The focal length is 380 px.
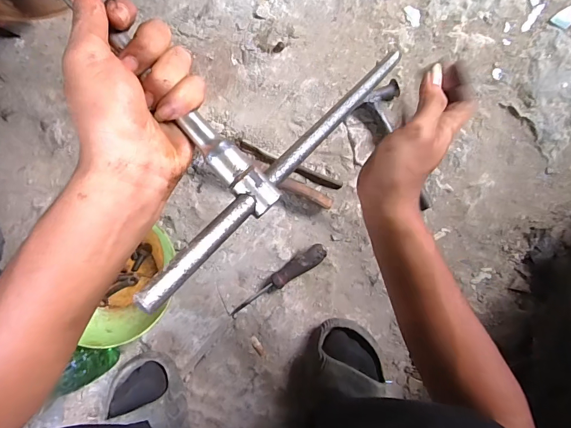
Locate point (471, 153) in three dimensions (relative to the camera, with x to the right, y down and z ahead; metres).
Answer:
(0.308, -0.101, 0.643)

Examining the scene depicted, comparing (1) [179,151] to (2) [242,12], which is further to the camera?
(2) [242,12]

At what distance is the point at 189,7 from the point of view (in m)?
0.61

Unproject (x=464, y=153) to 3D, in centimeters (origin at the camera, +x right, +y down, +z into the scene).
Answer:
(29.5, -10.0, 63.9)

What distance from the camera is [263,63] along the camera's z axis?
2.074 ft

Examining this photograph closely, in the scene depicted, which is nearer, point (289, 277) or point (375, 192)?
point (375, 192)

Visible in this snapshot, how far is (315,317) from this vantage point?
610 mm

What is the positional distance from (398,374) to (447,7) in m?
0.61

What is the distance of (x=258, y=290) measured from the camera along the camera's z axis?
609mm

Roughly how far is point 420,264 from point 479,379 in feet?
0.38

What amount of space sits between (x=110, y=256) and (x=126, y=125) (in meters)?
0.09

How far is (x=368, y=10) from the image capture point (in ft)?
2.11

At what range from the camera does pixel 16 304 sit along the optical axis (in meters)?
0.23

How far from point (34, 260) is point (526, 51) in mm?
767

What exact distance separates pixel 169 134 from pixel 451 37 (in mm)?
597

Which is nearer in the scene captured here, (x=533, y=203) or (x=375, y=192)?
(x=375, y=192)

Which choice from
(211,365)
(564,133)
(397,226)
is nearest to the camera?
(397,226)

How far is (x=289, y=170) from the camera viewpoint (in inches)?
10.18

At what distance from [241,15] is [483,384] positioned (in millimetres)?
614

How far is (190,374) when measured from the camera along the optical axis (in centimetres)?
58.0

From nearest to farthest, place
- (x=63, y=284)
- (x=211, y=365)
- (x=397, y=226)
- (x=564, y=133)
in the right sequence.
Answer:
(x=63, y=284) → (x=397, y=226) → (x=211, y=365) → (x=564, y=133)

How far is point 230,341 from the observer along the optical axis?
0.59 meters

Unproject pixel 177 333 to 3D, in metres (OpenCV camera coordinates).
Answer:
(-0.168, 0.185, 0.576)
